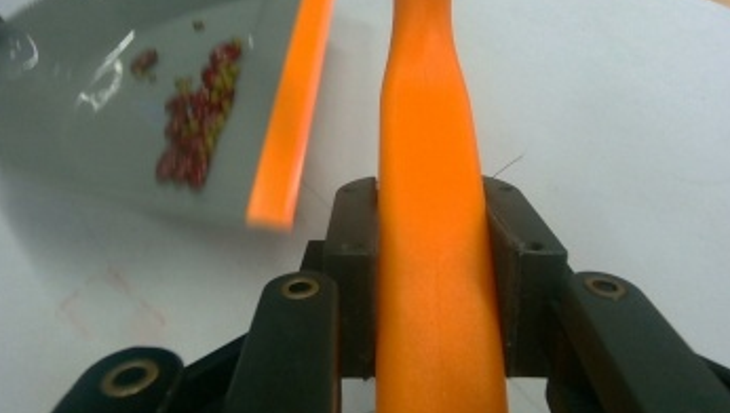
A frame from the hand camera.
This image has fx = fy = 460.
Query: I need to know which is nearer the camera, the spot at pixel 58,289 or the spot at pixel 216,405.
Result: spot at pixel 216,405
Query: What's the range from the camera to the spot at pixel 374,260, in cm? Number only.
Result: 7.8
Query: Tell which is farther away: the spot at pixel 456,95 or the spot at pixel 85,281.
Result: spot at pixel 85,281
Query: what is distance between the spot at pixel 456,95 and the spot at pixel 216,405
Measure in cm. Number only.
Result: 8.8
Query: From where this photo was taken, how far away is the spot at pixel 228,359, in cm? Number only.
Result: 6.9
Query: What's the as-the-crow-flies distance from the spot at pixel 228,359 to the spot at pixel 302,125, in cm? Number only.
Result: 14.5
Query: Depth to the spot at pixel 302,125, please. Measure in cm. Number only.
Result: 20.2
